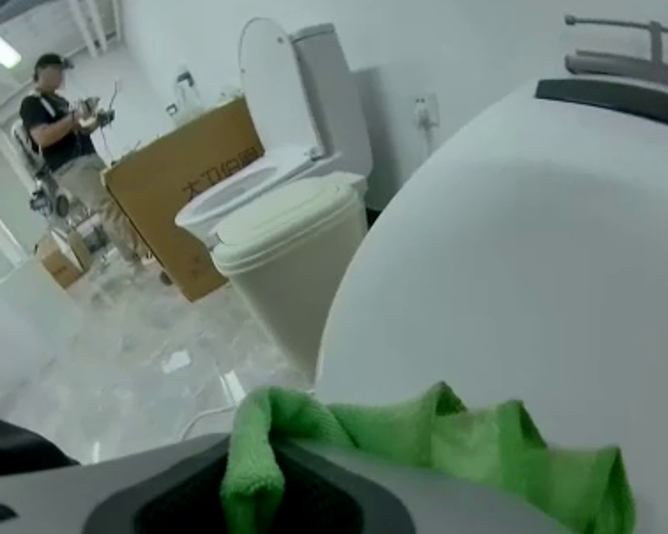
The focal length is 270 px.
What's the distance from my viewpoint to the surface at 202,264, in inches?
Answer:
approximately 40.7 in
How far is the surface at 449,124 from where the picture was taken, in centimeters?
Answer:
approximately 65.7 cm
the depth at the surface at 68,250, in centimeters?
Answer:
approximately 209.8 cm
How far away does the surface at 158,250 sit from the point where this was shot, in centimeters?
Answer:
approximately 89.9 cm
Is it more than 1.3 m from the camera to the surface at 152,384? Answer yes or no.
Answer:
no
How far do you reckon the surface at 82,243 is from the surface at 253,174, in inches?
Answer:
approximately 124.6 in
